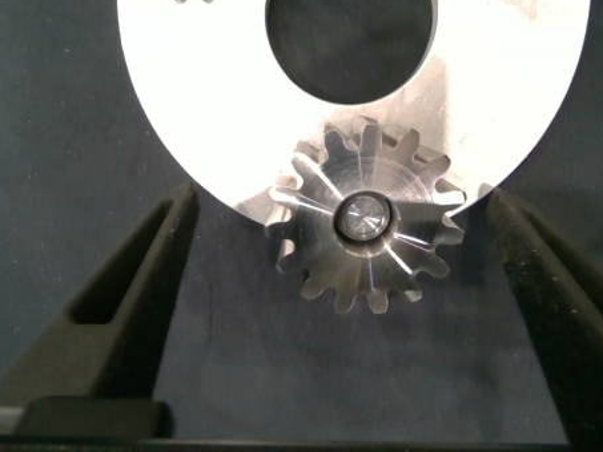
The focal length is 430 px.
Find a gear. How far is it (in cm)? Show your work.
Position in the image: (362, 224)
Edges: (278, 204), (461, 230)
Apparent size = √((461 - 278)² + (230 - 204)²) = 185 px
Real size ≈ 4.6 cm
Distance = focal length × real size / apparent size = 430 × 4.6 / 185 = 10.7 cm
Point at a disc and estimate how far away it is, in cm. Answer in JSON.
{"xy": [232, 114], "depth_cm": 13.7}
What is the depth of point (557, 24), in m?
0.13
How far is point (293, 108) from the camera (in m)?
0.14
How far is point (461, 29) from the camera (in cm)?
13.1
